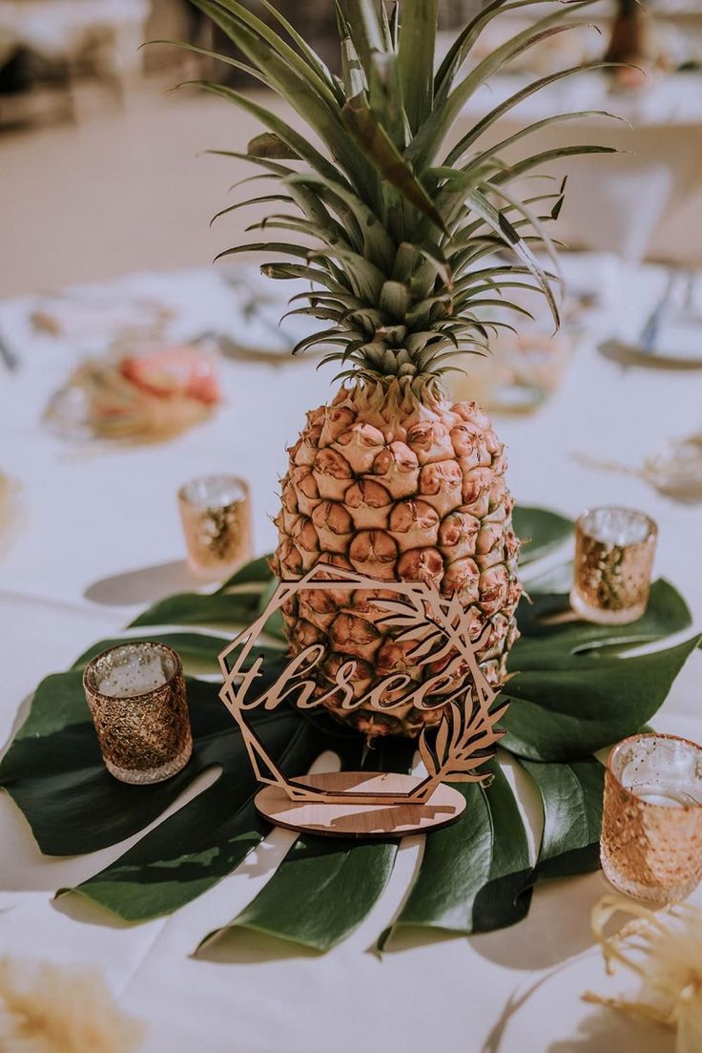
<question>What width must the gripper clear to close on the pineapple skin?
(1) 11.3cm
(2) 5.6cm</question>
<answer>(1) 11.3cm</answer>
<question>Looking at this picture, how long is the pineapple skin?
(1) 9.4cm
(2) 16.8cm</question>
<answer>(2) 16.8cm</answer>
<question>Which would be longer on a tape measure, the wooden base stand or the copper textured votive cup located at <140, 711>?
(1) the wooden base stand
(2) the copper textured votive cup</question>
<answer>(1) the wooden base stand</answer>
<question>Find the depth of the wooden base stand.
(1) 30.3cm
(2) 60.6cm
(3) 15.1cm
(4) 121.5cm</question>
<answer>(2) 60.6cm</answer>
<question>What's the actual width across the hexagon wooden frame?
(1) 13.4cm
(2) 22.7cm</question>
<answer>(1) 13.4cm</answer>
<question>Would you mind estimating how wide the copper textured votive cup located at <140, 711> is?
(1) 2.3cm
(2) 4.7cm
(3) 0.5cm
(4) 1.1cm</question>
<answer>(2) 4.7cm</answer>
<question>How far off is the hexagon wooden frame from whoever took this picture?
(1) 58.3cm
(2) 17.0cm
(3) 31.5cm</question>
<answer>(1) 58.3cm</answer>
